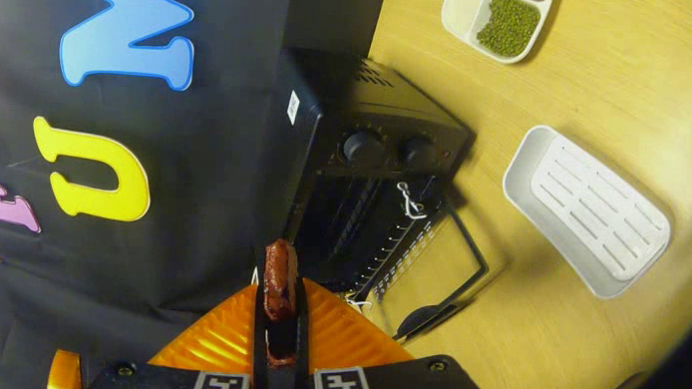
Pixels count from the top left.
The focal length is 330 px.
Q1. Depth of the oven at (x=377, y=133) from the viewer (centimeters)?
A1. Estimated at 29.1 centimeters.

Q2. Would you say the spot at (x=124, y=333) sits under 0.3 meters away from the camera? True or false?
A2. False

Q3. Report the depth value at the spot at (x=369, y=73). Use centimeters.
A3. I'd say 39.5 centimeters.

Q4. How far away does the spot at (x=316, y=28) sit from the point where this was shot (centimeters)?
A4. About 48.6 centimeters.

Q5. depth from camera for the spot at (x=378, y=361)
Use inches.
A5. Looks like 3.3 inches.

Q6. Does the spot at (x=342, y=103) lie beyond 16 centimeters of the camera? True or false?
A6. True

